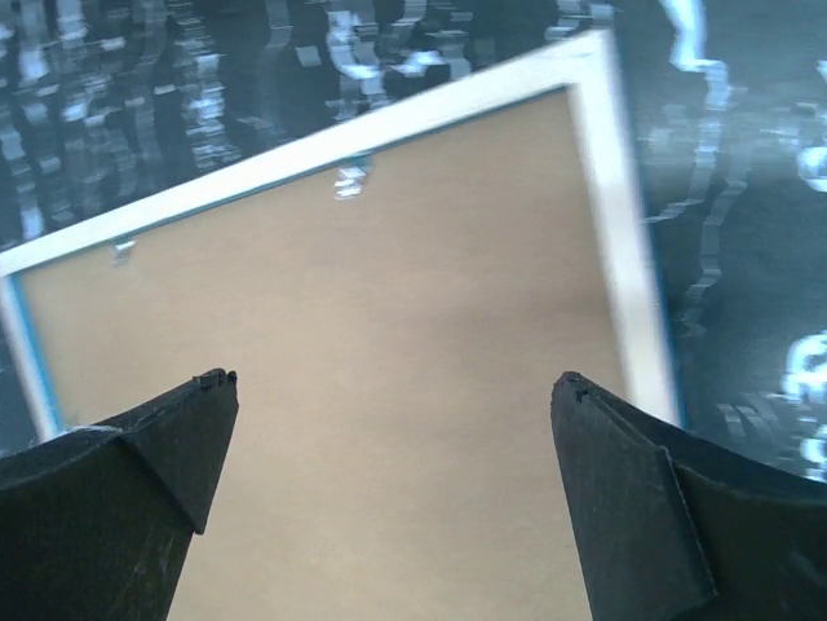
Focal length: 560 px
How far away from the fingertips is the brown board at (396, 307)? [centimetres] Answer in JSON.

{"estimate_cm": 13.4}

